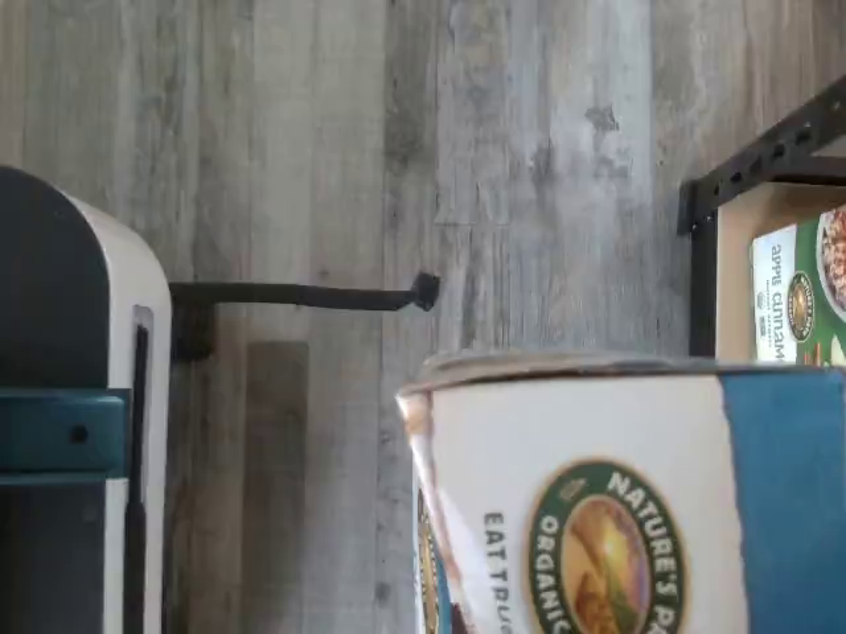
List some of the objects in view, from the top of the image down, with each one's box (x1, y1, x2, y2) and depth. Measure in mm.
black metal shelf: [678, 75, 846, 357]; 522 mm
green and white box: [751, 206, 846, 366]; 567 mm

